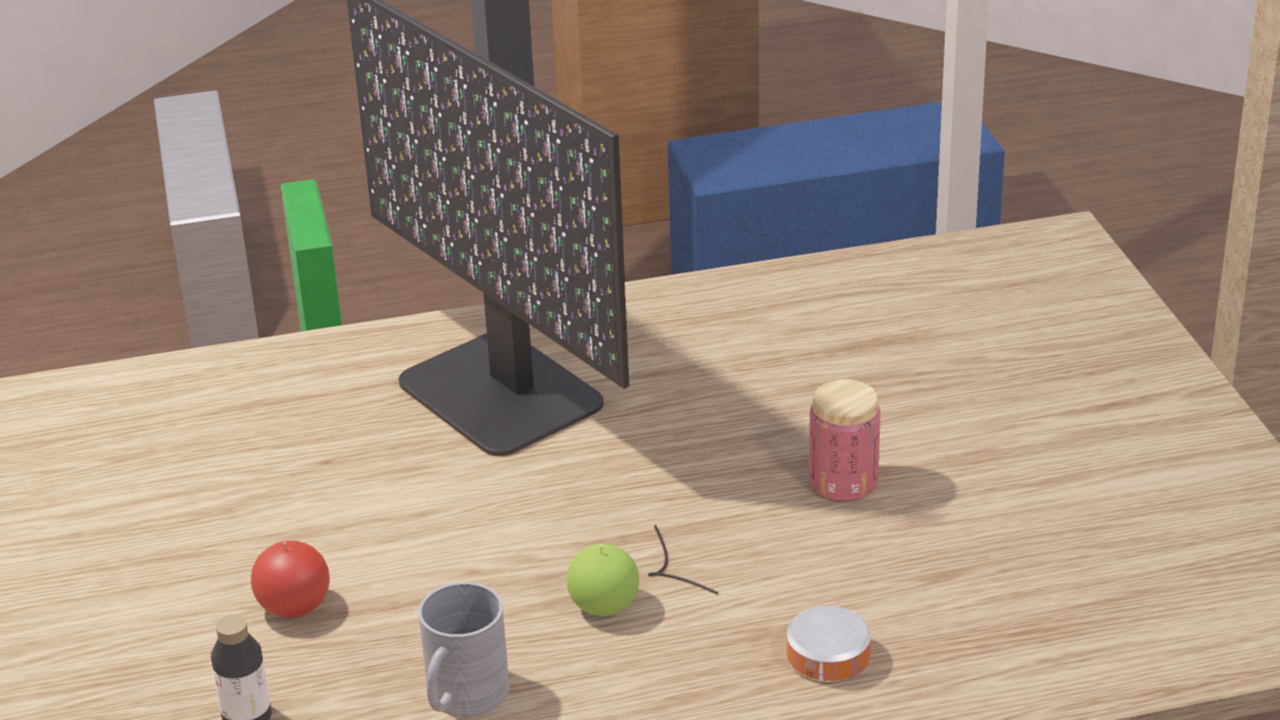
Input: distance camera the can located at <828, 643>
Reply in plain English.
Output: 7.5 feet, roughly.
Input: distance from camera to the bottle located at <239, 672>? Reply in plain English.
Output: The camera is 7.2 feet from the bottle located at <239, 672>.
Input: So how far away from us is the mug located at <464, 649> in this picture? Reply in plain English.
Output: Maybe 7.2 feet.
Input: In the actual world, the mug located at <464, 649> is how far from the can located at <828, 643>? Reply in plain English.
Output: Around 1.2 feet.
Input: How far is the spot at <466, 298> beyond the spot at <239, 692> as seen from the camera? Reply in plain English.
Output: Close to 7.1 feet.
Input: Quick one: depth of the spot at <299, 575>? Reply in plain English.
Output: The spot at <299, 575> sits about 7.7 feet away.
